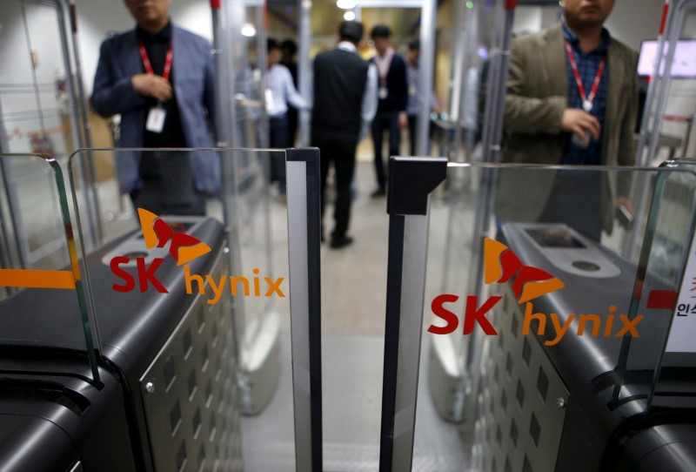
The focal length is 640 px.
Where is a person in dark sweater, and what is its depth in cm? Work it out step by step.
Position in the image: (341, 118)
Endpoints: (336, 247), (346, 21)
Size in pixels = √((346 − 336)² + (247 − 21)²) = 226 px
Physical size ≈ 164.3 cm
Distance = focal length × physical size / size in pixels = 640 × 164.3 / 226 = 465.3 cm
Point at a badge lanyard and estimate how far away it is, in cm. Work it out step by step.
Position in the image: (157, 110)
Endpoints: (141, 41), (157, 131)
Size in pixels = √((157 − 141)² + (131 − 41)²) = 91 px
Physical size ≈ 42.9 cm
Distance = focal length × physical size / size in pixels = 640 × 42.9 / 91 = 301.7 cm
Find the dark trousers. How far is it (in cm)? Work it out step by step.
Position in the image: (342, 176)
Endpoints: (334, 139), (341, 237)
Size in pixels = √((341 − 334)² + (237 − 139)²) = 98 px
Physical size ≈ 73.4 cm
Distance = focal length × physical size / size in pixels = 640 × 73.4 / 98 = 479.3 cm
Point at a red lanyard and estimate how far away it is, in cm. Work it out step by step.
Position in the image: (578, 80)
Endpoints: (566, 39), (592, 108)
Size in pixels = √((592 − 566)² + (108 − 39)²) = 74 px
Physical size ≈ 30.5 cm
Distance = focal length × physical size / size in pixels = 640 × 30.5 / 74 = 263.8 cm
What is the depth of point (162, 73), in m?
3.008
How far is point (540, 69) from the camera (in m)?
2.741
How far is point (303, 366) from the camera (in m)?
1.947
